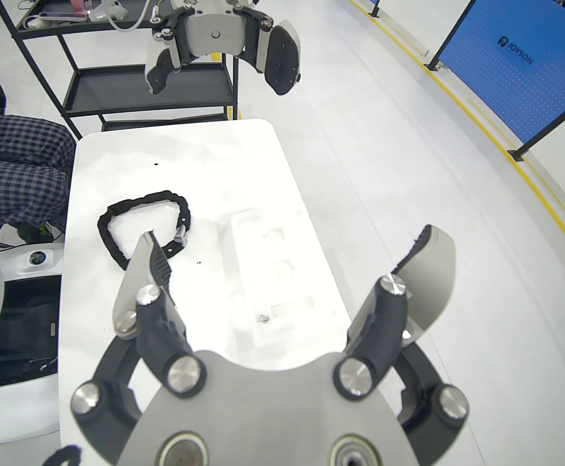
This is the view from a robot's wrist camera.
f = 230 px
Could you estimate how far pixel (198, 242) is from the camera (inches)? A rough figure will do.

I'd estimate 22 in.

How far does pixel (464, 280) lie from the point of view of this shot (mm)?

It's about 1329 mm away.

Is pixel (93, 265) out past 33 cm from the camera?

yes

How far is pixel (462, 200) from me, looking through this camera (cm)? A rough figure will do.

The camera is 160 cm from pixel (462, 200).

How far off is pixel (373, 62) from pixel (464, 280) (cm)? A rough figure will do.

They're about 227 cm apart.

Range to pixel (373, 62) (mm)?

The depth is 2215 mm.

